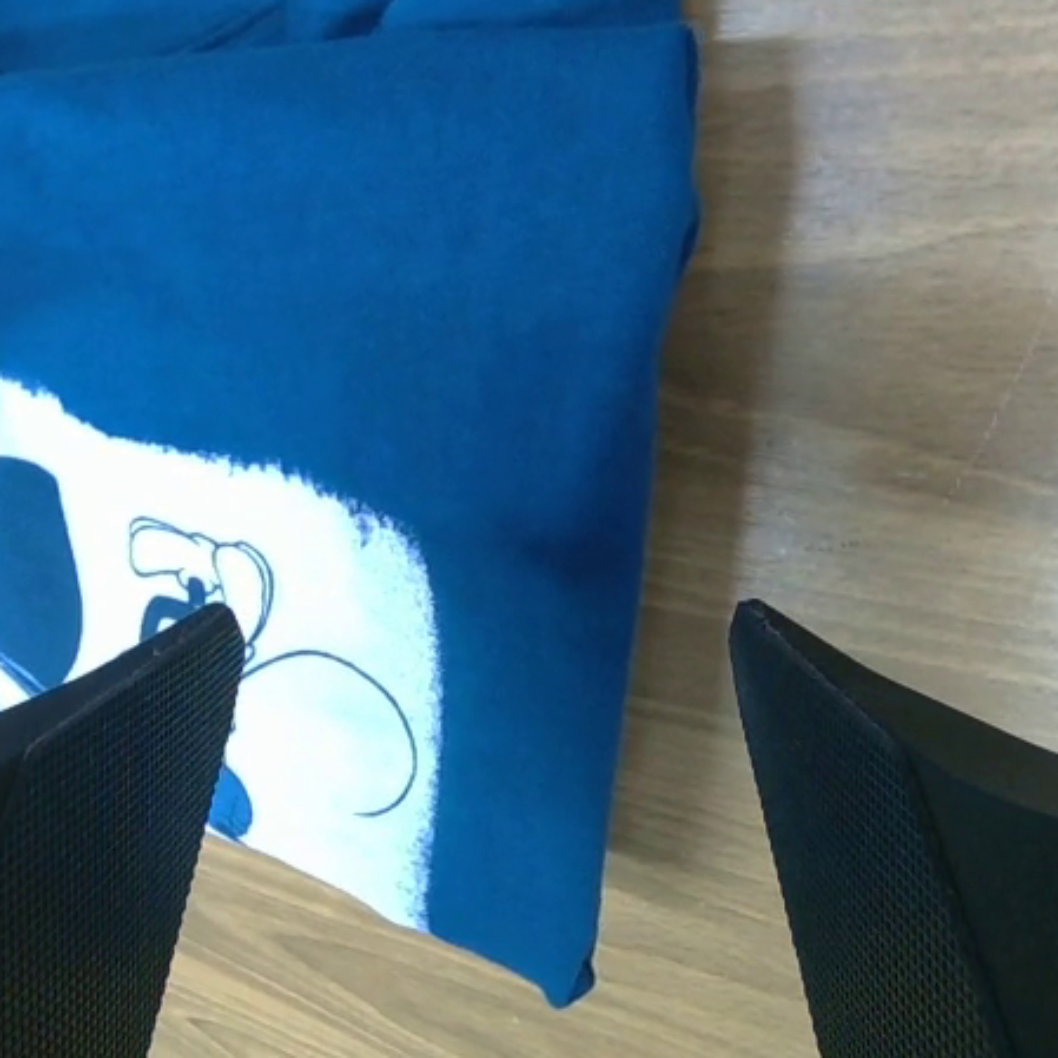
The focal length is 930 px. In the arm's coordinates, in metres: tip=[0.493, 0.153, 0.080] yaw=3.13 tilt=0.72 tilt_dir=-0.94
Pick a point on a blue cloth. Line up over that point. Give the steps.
Blue cloth: at (305, 220)
Where the gripper would land: (544, 569)
Error right in the image ≈ -0.047 m
Error up in the image ≈ 0.061 m
Image right, in the arm's axes = (cos(yaw), sin(yaw)) = (cos(3.13), sin(3.13)) = (-1.000, 0.012)
Image up, in the arm's axes = (-sin(yaw), cos(yaw)) = (-0.012, -1.000)
Move = error right × image right + error up × image up = -0.047 × (-1.000, 0.012) + 0.061 × (-0.012, -1.000) = (0.046, -0.062) m
Target = tip + move = (0.493, 0.153) + (0.046, -0.062) = (0.539, 0.091) m
Distance to move = √(0.046² + (-0.062)²) = 0.077 m
Lined up before the move (within 0.02 m)? 0.077 ≥ 0.02, so no
